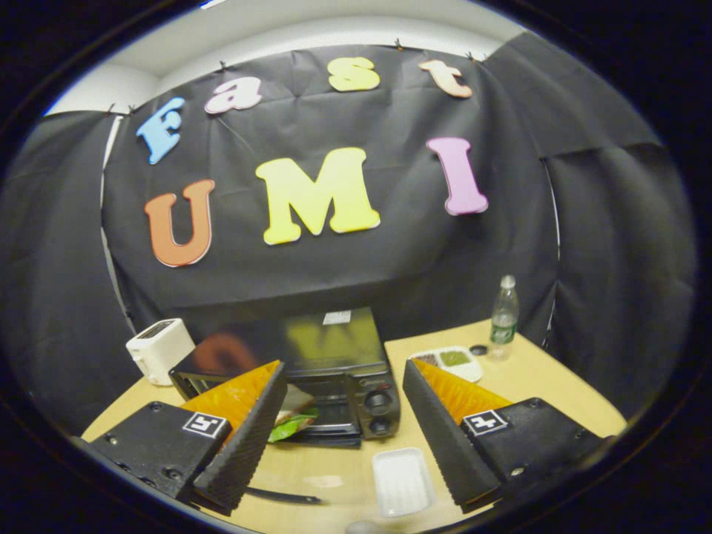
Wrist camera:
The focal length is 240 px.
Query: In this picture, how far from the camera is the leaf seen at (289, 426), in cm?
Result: 29.1 cm.
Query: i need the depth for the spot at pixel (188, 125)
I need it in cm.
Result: 56.1 cm.
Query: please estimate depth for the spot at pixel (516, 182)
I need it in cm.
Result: 66.1 cm.
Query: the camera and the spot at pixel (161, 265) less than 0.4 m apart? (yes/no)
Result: No.
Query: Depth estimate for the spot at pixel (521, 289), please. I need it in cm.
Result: 71.7 cm.
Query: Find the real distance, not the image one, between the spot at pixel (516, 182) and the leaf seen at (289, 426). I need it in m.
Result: 1.001 m.
